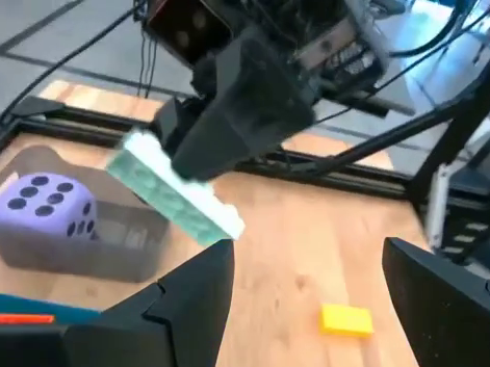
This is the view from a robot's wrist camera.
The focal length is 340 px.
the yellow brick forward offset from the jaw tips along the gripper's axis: 25.1 centimeters
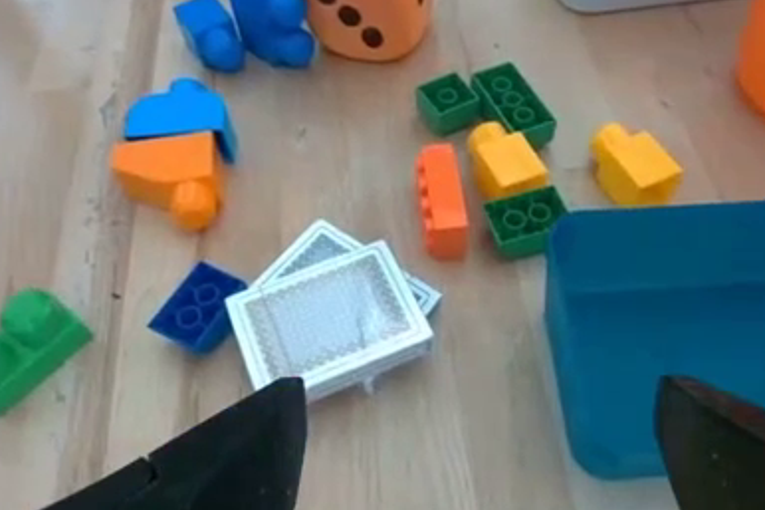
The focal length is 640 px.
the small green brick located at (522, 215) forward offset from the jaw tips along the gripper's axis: 27.2 centimeters
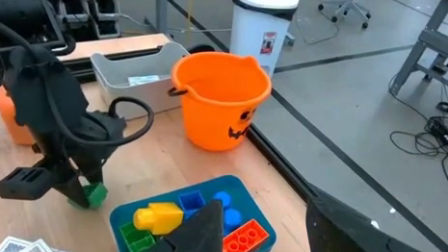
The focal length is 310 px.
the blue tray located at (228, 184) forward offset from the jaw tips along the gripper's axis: 32.1 centimeters
